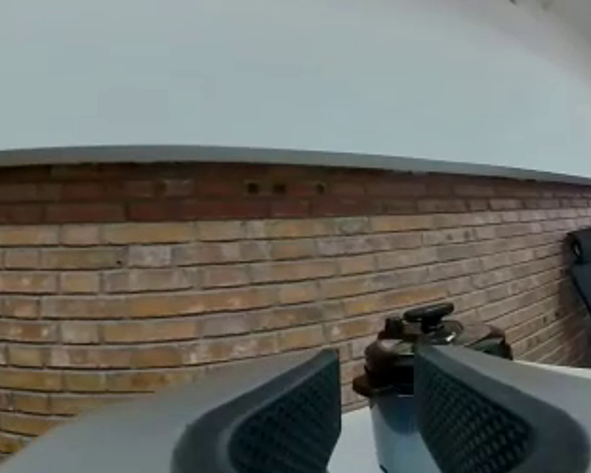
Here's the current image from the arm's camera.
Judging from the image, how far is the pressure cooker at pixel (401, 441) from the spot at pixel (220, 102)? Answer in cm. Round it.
around 78 cm
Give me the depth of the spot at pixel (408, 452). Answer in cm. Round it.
around 36 cm
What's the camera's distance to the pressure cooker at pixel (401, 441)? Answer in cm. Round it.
around 37 cm
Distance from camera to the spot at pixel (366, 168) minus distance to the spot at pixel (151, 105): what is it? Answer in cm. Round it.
around 23 cm
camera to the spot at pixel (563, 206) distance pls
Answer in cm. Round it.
around 106 cm
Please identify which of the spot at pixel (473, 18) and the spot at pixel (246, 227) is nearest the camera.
the spot at pixel (246, 227)
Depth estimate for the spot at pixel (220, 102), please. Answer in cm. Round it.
around 68 cm
